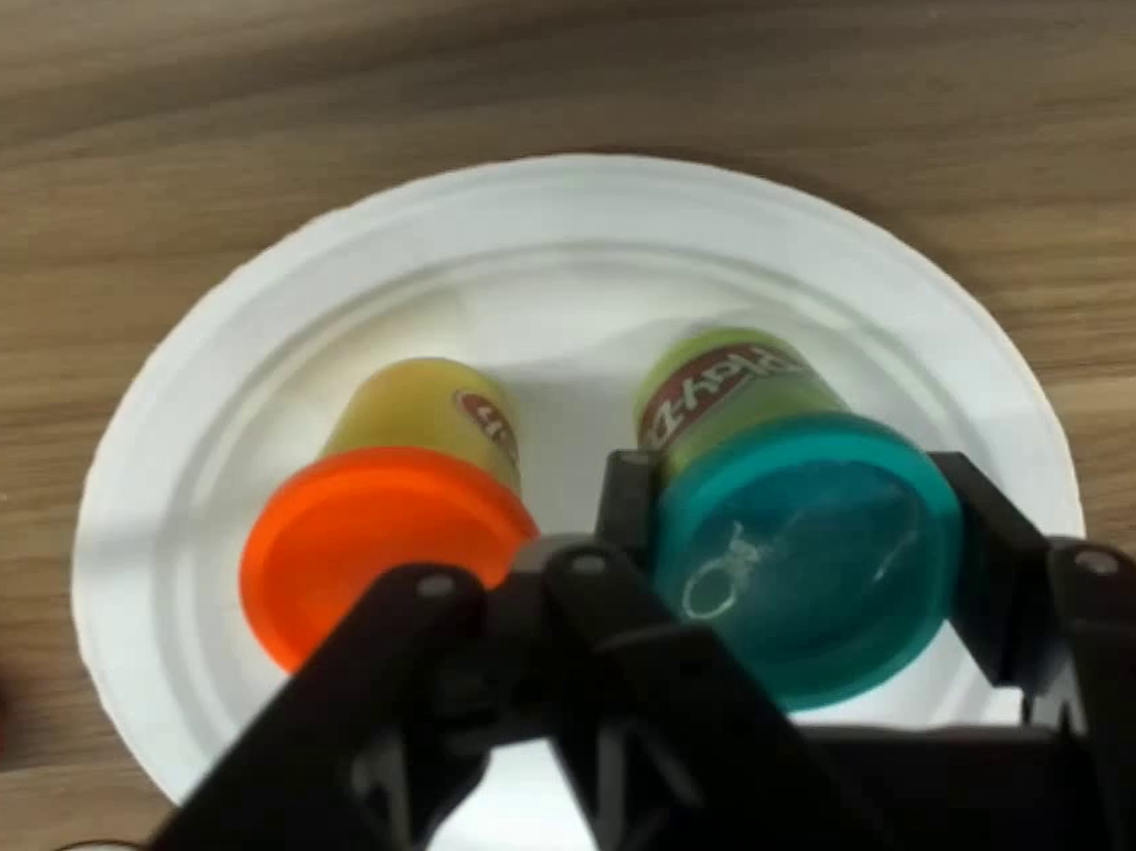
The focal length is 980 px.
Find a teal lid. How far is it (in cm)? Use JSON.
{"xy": [810, 519], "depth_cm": 14.8}
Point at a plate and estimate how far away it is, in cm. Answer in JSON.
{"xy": [531, 267], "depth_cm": 19.0}
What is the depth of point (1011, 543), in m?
0.13
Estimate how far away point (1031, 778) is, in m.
0.09
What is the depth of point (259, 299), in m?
0.18
